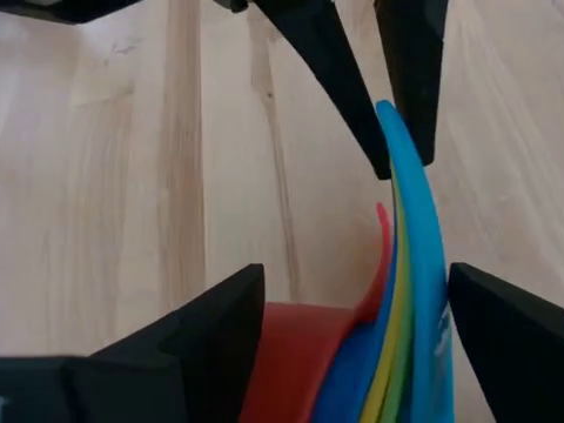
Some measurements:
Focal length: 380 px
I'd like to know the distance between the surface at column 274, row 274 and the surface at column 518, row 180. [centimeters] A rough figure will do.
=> 12 centimetres.
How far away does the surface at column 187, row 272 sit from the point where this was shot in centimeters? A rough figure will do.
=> 18 centimetres.
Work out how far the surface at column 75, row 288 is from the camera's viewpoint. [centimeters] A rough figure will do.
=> 19 centimetres.
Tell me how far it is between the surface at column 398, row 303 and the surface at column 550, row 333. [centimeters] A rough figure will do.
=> 3 centimetres.
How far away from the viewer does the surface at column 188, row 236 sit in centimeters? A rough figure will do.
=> 19 centimetres.
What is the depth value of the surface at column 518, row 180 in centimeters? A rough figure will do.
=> 17 centimetres.
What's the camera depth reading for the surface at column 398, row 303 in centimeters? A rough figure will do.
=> 9 centimetres.
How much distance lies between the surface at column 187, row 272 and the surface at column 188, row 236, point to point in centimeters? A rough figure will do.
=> 2 centimetres.
